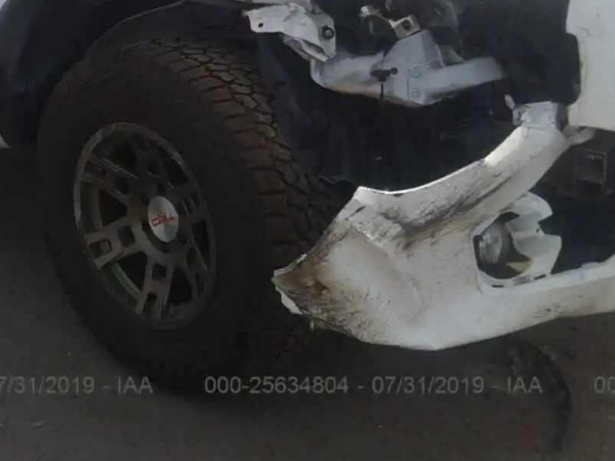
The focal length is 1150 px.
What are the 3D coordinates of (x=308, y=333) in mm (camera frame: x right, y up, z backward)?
(0, -258, -2979)

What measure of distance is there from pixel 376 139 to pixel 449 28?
14.7 inches

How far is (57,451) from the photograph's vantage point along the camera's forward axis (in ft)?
10.2

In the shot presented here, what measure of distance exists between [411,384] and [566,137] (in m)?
1.05

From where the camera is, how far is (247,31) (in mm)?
3069

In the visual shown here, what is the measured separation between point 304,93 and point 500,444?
3.45ft

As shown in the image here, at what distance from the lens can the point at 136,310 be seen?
3242 millimetres

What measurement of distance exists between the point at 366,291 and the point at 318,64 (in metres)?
0.56

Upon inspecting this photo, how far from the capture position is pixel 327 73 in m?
2.74

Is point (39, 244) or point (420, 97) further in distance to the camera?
point (39, 244)

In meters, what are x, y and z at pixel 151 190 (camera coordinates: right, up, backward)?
(-0.42, 0.11, -3.12)

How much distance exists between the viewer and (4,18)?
3.25m

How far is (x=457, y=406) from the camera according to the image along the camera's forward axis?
330 cm

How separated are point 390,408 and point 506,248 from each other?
0.75 meters

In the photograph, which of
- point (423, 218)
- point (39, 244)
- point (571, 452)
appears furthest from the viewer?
point (39, 244)

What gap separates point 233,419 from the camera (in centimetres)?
325

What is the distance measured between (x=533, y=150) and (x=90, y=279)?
4.56ft

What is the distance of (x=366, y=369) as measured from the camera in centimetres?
347

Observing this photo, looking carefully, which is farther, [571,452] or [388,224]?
[571,452]

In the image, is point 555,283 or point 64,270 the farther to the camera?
point 64,270

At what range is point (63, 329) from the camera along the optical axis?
3668 millimetres

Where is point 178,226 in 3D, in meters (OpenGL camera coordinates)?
(-0.34, 0.01, -3.05)

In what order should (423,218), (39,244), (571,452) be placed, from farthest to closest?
(39,244)
(571,452)
(423,218)
